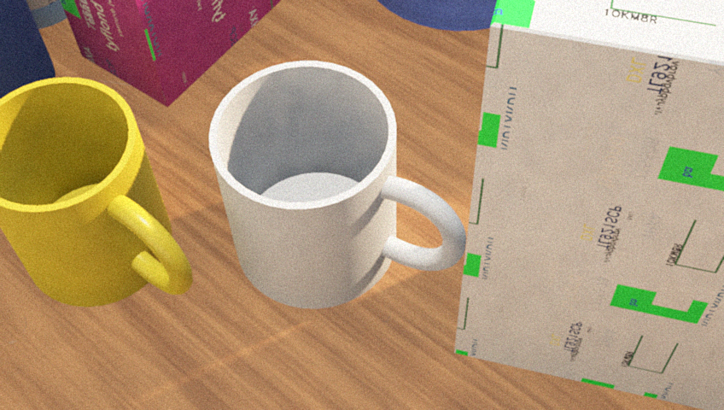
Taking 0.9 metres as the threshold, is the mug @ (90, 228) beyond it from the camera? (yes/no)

no

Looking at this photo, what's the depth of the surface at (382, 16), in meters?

0.554 metres

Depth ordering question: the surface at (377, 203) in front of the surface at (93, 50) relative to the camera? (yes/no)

yes

